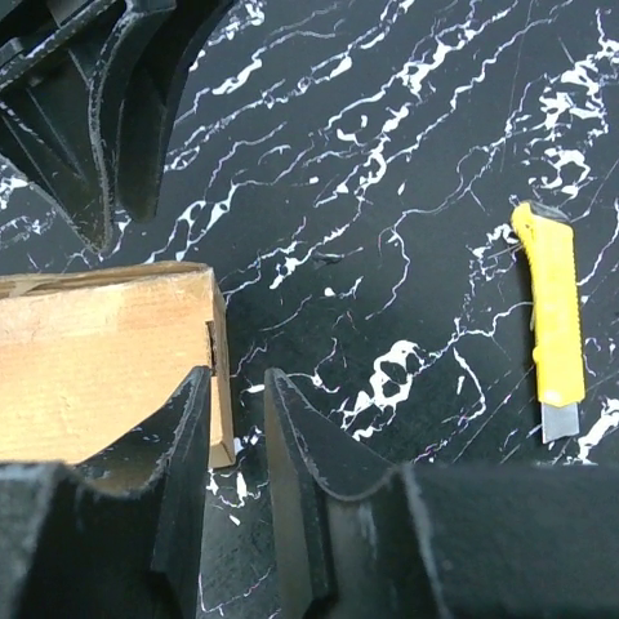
<question>Where's the yellow utility knife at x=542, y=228 relative to the claw, left or right? Answer in a sentence.</question>
<answer>Relative to my fingers, the yellow utility knife is on my right.</answer>
<question>how far ahead along the gripper direction is the box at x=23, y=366
In centimetres, please. Answer in a sentence.</question>
<answer>Only counting the approach direction, the box is forward of the fingertip plane by 6 cm.</answer>
<question>Tell me how much farther the gripper must advance to line up with the yellow utility knife. In centimetres, please. Answer in a sentence.</question>
<answer>Looking down the gripper's axis, the fingertips are behind the yellow utility knife by 15 cm.</answer>
<question>Give the horizontal offset in the image from the fingertips to the box. In centimetres, please. Answer in a sentence.</question>
<answer>The TCP must translate sideways to align with the box, by 11 cm left.</answer>
<question>The blade within 8 cm of the fingers' ends? Answer yes or no.</question>
<answer>no</answer>
